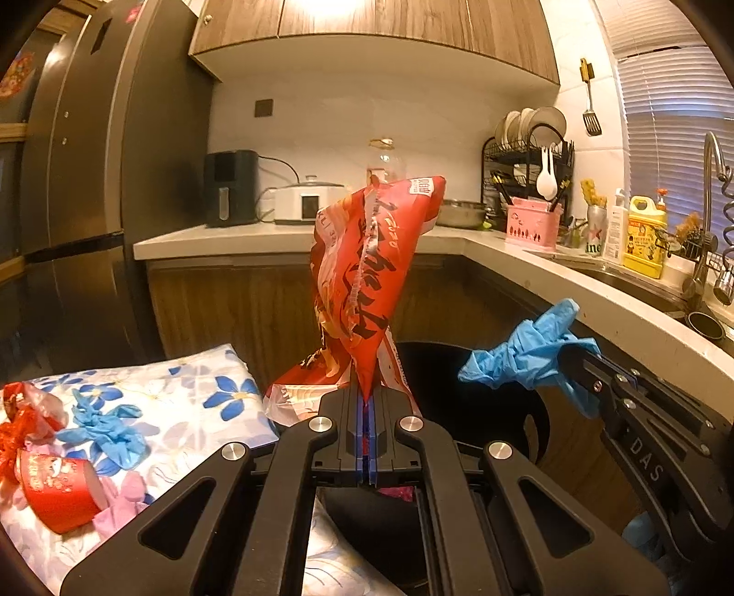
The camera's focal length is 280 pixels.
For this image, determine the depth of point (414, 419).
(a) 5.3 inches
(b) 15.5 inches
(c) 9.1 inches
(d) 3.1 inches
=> (d)
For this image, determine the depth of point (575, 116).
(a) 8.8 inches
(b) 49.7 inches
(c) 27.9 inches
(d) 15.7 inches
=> (c)
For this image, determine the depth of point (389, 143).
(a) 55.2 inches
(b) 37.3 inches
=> (b)
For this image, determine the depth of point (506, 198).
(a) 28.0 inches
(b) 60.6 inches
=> (a)
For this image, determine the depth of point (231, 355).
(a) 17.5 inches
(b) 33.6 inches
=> (a)
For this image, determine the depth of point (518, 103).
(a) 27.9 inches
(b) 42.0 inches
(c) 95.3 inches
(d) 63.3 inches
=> (b)
